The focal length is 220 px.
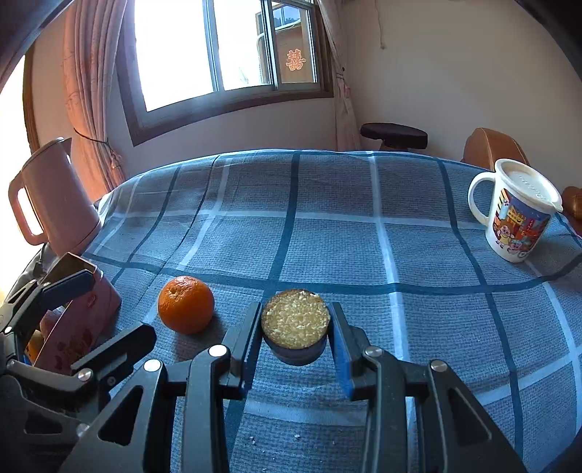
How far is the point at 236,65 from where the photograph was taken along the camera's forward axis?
1.107 meters

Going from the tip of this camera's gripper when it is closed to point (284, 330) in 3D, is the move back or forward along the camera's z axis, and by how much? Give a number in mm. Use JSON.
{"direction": "back", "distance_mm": 29}

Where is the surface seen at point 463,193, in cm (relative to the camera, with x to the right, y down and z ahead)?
(22.9, -7.8, 22.9)

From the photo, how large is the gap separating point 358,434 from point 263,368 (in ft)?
0.253

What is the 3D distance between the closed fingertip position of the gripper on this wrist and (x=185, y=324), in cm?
8.4

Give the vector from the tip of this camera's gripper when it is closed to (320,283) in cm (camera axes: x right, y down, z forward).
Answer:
(2.2, -0.9, 5.9)

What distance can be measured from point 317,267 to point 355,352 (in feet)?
0.419

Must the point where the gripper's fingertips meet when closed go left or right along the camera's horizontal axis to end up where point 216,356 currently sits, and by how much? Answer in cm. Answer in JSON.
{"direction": "left", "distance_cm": 3.0}

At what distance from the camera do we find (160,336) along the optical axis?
0.156 meters

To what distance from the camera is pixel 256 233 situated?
0.251 m

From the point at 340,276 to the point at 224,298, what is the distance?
0.102m

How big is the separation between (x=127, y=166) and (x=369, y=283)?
113.1 cm

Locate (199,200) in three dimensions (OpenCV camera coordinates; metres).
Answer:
(-0.136, -0.074, 0.300)

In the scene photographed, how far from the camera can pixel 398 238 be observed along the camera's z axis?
22.2 centimetres

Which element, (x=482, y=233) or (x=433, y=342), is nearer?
(x=433, y=342)

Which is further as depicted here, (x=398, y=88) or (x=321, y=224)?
(x=398, y=88)

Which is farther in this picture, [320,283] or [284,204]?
[284,204]

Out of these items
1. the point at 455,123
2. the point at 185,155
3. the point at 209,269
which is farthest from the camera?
the point at 455,123

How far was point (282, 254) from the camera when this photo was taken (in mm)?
221

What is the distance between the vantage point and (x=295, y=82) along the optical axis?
5.143 feet

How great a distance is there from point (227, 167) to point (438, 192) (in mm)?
299

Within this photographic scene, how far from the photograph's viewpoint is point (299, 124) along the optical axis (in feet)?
5.453

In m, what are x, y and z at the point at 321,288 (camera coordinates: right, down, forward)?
(0.023, 0.032, 0.183)

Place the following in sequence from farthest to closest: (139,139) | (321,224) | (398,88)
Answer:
(398,88) > (139,139) > (321,224)

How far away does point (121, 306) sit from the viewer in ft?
0.600

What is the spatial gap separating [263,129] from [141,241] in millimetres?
1435

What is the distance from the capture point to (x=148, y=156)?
90.6 centimetres
